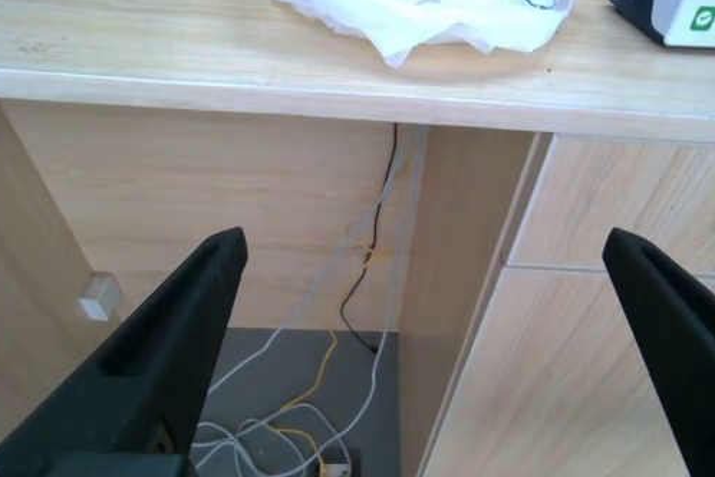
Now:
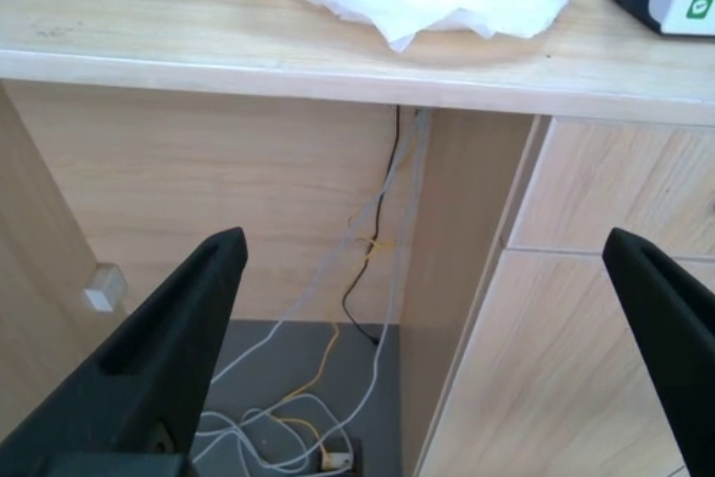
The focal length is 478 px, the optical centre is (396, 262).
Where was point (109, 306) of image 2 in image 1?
[104, 315]
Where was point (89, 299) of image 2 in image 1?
[84, 308]
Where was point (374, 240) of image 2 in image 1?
[371, 249]
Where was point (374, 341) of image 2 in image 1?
[372, 349]
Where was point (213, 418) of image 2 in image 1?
[209, 429]
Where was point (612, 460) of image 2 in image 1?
[614, 473]
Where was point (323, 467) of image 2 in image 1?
out of view
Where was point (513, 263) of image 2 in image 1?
[513, 280]
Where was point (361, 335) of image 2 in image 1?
[359, 344]
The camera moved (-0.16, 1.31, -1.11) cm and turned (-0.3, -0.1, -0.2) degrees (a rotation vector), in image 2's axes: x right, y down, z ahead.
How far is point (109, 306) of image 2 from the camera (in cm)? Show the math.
In image 1: (104, 315)
Lens distortion: small
Without the rotation = (104, 315) rotated by (0.3, 0.1, 0.2) degrees = (105, 311)
Parallax in y = 311 - 306 = 5 px, too small to triangulate
Estimated depth: about 112.4 cm
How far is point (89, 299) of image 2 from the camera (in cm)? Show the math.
In image 1: (84, 308)
Lens distortion: small
Without the rotation = (84, 308) rotated by (0.3, 0.1, 0.2) degrees = (85, 304)
Parallax in y = 304 - 299 = 5 px, too small to triangulate
Estimated depth: about 108.9 cm
